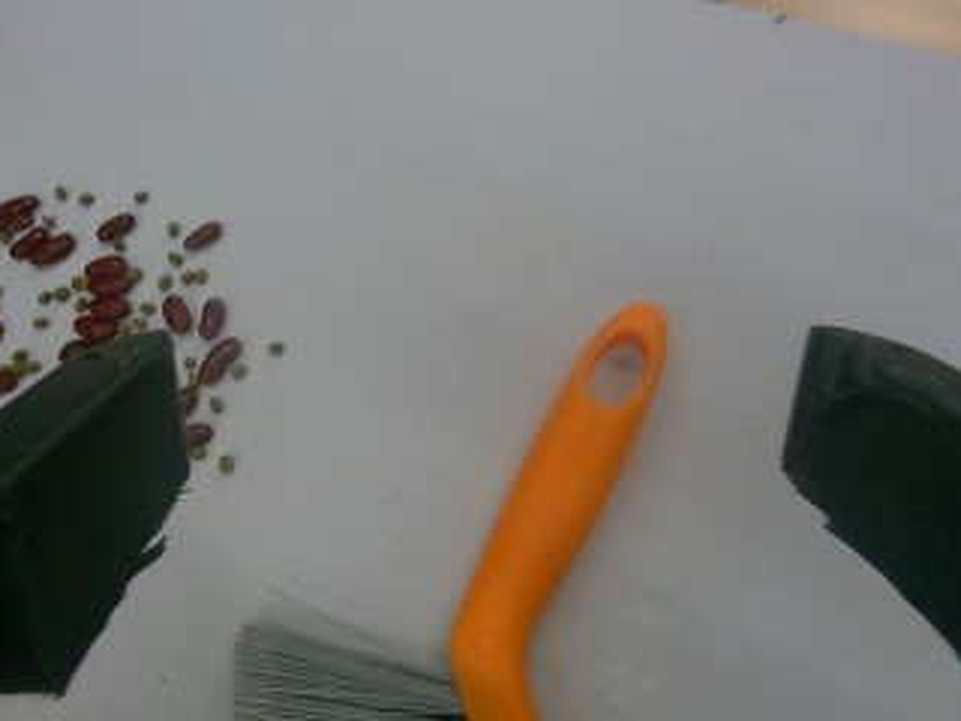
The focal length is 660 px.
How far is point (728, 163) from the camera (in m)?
0.228
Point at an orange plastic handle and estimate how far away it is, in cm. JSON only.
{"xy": [587, 437], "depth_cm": 17.9}
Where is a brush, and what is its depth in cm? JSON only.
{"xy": [313, 680], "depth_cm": 17.6}
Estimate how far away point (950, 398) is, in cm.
6.7
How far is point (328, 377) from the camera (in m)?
0.212
